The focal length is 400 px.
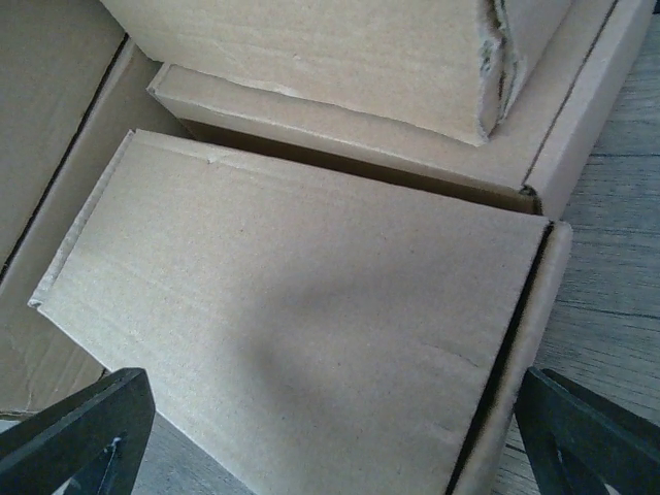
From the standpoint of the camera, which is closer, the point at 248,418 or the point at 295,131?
the point at 248,418

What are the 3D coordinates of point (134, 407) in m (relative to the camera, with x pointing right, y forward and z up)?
(-0.043, 0.088, -0.035)

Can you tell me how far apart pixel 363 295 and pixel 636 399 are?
0.087m

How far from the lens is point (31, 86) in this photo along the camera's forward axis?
163 millimetres

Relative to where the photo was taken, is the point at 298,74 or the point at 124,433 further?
the point at 298,74

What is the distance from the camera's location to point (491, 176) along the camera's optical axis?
0.104 metres

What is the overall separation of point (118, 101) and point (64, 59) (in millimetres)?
26

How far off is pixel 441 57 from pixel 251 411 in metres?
0.101

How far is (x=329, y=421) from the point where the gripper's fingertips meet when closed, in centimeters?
0.9

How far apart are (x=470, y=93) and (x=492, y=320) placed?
5.3cm

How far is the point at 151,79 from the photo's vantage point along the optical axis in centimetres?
19.9

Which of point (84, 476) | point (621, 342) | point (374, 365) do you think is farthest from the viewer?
point (621, 342)

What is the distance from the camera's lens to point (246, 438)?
0.347ft

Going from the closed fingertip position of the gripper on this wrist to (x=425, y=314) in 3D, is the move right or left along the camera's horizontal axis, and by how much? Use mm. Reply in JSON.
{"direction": "right", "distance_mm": 22}

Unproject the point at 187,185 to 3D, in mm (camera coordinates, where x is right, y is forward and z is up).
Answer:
(-54, 153, 24)

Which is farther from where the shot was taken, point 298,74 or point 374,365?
point 298,74

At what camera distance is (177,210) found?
0.150 metres

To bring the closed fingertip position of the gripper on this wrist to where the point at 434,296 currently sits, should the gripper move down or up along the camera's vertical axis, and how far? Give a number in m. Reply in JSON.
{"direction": "up", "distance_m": 0.022}

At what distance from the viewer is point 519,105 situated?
0.106m

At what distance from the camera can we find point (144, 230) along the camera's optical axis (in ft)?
0.505

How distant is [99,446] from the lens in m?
0.075

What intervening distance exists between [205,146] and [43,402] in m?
0.147

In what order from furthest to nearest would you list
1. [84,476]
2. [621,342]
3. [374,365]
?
[621,342] → [374,365] → [84,476]

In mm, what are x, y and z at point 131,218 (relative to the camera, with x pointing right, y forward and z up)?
(-79, 160, 12)

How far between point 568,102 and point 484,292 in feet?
0.178

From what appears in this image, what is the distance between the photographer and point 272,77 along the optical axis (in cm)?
14.1

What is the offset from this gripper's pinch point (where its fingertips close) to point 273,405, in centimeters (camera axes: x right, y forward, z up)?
(-1.6, 1.1, -0.7)
